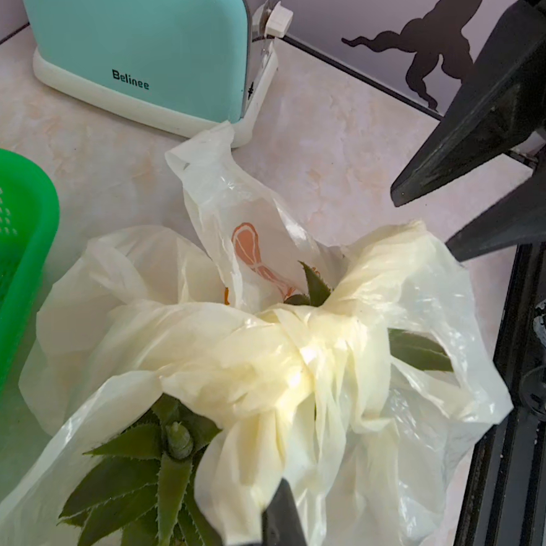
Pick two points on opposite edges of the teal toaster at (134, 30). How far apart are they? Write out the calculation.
Real span ≈ 28.0 cm
Endpoints: (32, 30), (286, 30)
Span in the image = 286 - 32 = 254 px
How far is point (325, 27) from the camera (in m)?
0.687
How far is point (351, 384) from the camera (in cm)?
11.3
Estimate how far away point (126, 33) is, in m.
0.426
